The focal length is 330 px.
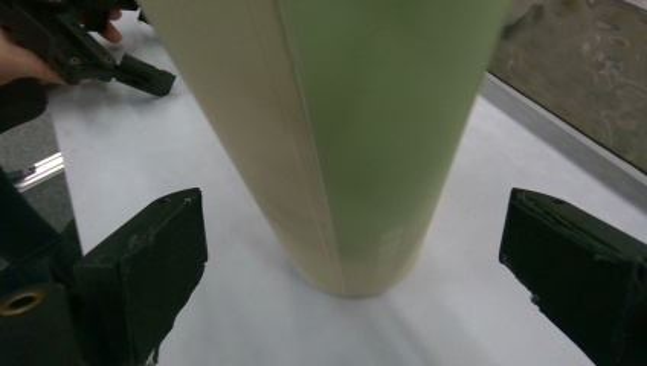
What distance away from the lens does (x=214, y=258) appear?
0.649 feet

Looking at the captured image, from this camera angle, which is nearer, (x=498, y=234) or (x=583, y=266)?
(x=583, y=266)

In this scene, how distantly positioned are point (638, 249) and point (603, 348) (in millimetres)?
20

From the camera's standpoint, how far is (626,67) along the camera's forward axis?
16.8cm

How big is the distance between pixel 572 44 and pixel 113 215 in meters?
0.30

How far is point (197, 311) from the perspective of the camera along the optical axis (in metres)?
0.18

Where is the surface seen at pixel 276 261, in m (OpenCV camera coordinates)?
(-0.027, 0.046, 0.192)

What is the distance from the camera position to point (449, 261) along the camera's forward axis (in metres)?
0.18

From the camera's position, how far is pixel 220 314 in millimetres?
180

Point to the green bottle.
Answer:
[344, 144]

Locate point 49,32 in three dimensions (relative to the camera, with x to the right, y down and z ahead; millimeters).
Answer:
(-188, -103, 227)

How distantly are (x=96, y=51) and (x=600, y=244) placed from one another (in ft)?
0.99

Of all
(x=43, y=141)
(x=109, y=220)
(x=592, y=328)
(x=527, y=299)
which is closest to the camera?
(x=592, y=328)

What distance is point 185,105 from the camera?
0.897 ft

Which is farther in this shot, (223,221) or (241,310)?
(223,221)

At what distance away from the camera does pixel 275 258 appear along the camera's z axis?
0.19 meters

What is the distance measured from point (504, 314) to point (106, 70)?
30.3 cm

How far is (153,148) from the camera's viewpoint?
25.2 centimetres
